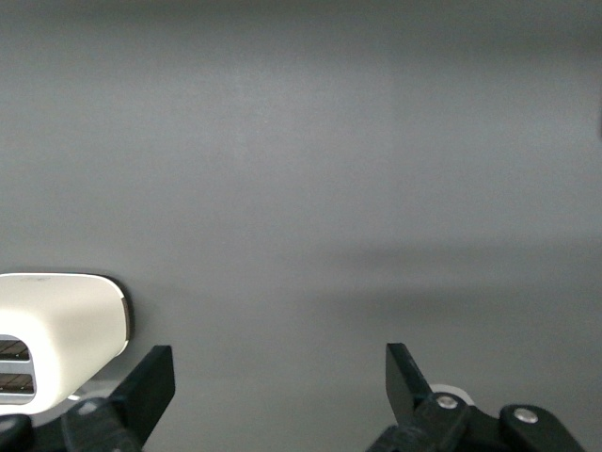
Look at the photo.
- Tell me how far into the scene the surface at (54,358) sits, measured from the camera.
- 15.9 inches
- Tell me how far into the scene the surface at (188,240) sits, measured from the camera.
- 20.7 inches
- Tell me how far into the scene the surface at (408,141) sits, measured from the camera.
- 19.1 inches
- Tell me how far into the scene the surface at (300,336) sits, measured from the camera.
- 21.3 inches
